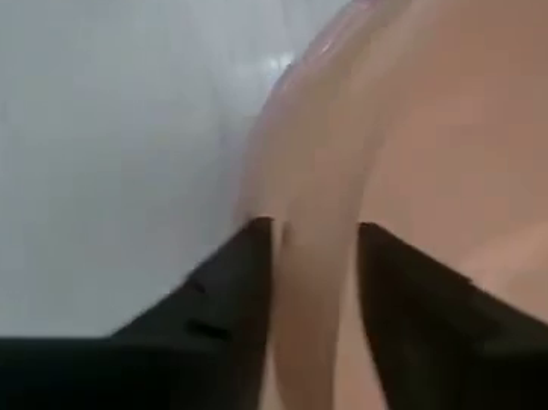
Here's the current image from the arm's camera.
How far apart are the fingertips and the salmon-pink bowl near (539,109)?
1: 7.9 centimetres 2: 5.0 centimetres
1
